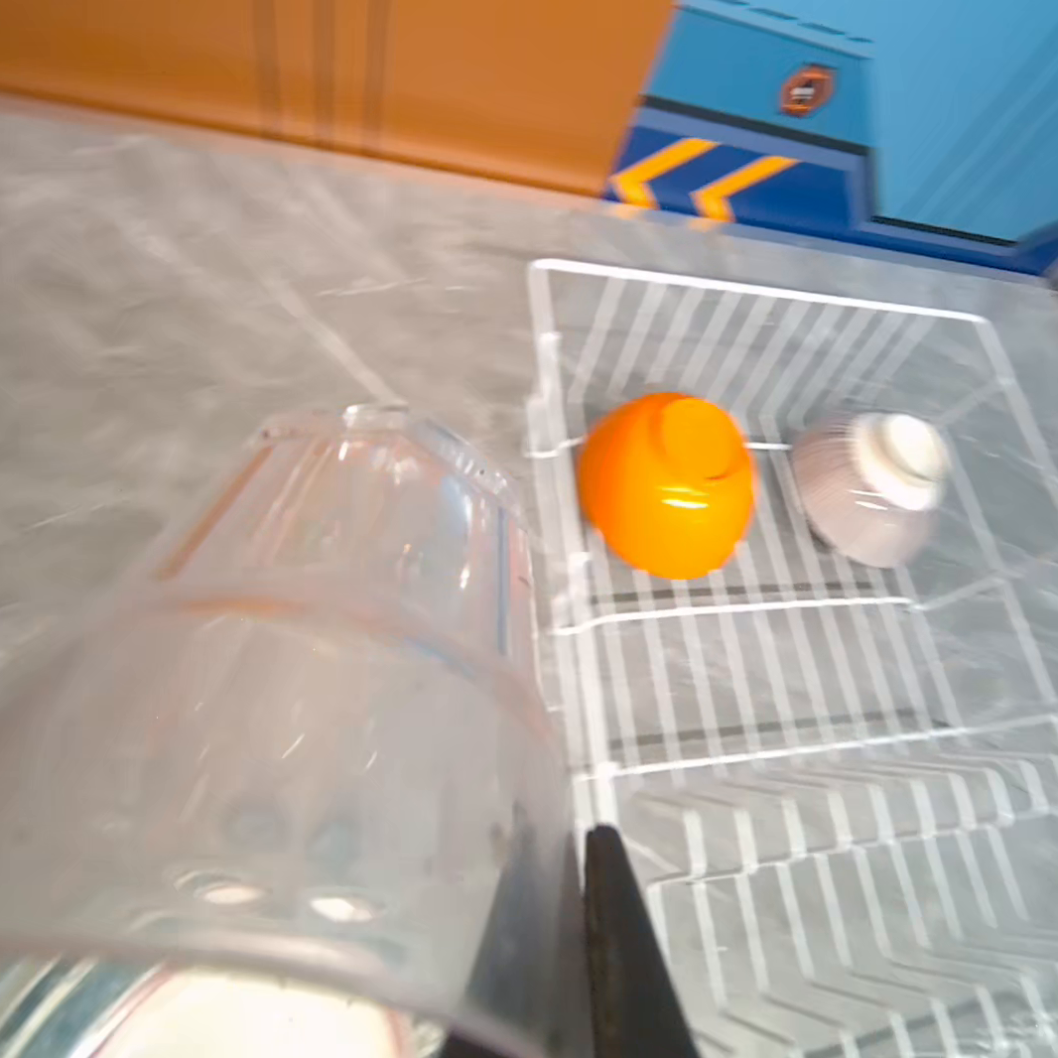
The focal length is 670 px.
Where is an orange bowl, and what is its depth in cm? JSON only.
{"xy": [666, 477], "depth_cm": 37.7}
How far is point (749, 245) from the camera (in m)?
0.617
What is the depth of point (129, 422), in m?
0.375
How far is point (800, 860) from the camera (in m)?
0.380
